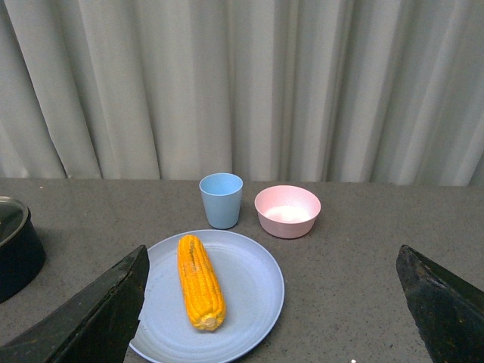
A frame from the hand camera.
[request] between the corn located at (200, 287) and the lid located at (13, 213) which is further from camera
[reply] The lid
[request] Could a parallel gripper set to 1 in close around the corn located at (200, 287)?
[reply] No
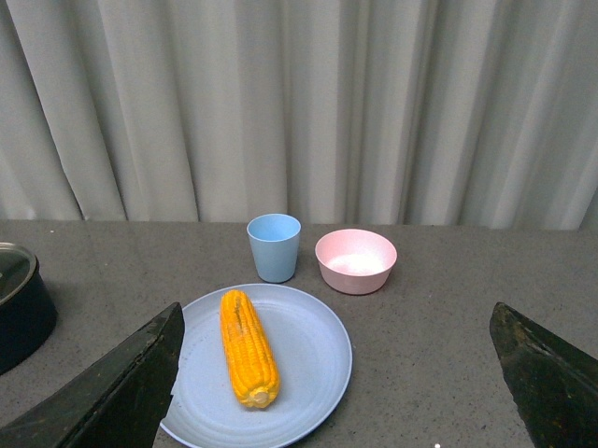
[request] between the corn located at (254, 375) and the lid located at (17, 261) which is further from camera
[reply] The lid
